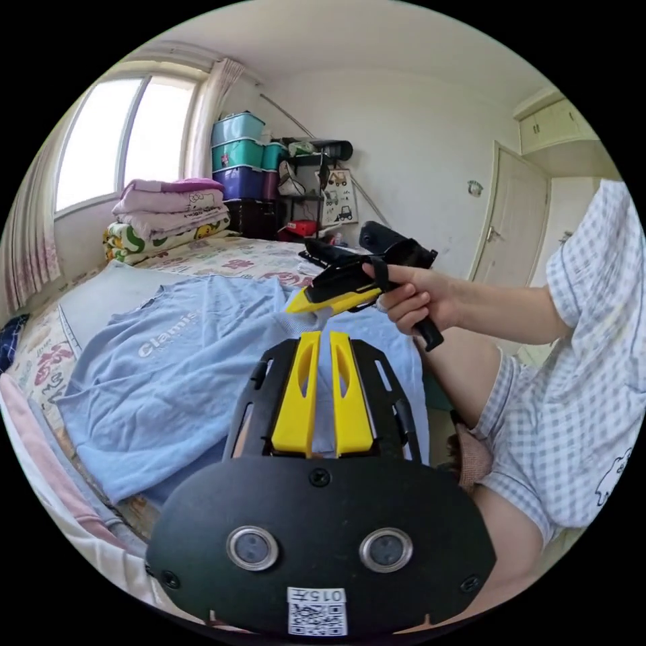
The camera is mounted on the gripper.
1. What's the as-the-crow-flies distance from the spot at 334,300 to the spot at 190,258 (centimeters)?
119
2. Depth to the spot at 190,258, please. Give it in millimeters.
940
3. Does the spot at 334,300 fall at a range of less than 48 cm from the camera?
yes
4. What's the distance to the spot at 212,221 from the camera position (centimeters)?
132
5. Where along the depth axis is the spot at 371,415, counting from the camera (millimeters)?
71
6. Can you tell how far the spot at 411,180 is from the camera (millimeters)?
1785
